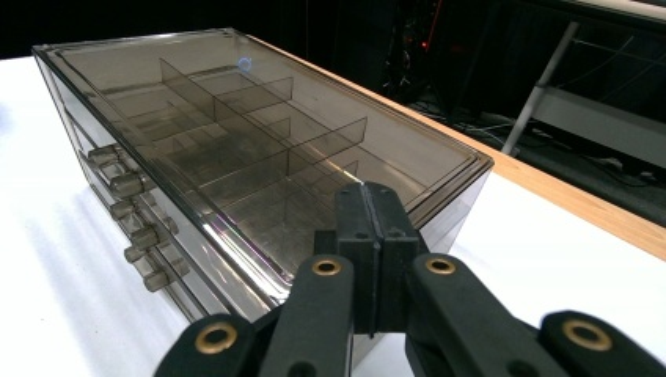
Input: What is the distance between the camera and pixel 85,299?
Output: 19.1 cm
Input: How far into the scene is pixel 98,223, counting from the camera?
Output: 23.3 cm
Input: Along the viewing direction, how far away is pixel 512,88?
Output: 182.7 cm
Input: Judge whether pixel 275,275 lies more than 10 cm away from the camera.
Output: no
